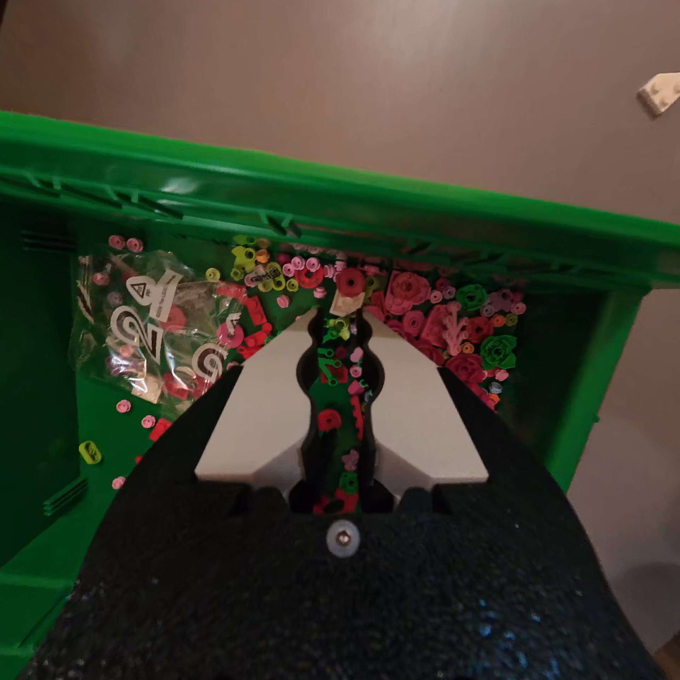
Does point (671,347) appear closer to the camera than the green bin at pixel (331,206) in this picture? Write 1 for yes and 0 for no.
0
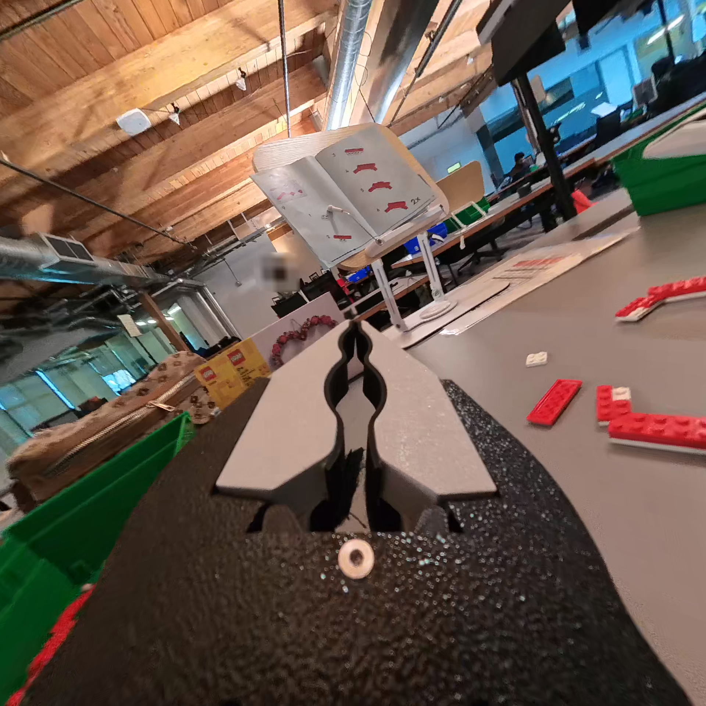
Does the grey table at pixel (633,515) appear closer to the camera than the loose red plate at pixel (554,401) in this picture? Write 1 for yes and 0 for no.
1
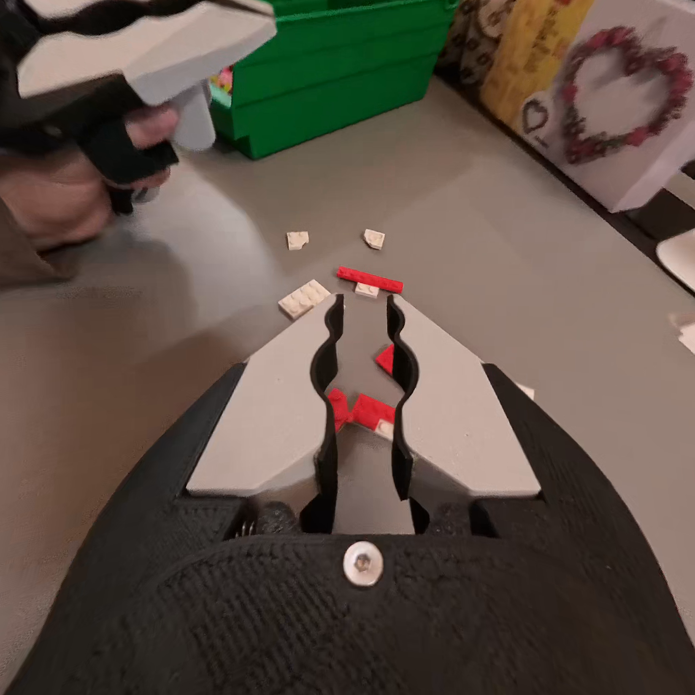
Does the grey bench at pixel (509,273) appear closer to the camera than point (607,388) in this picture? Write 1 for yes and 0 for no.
0
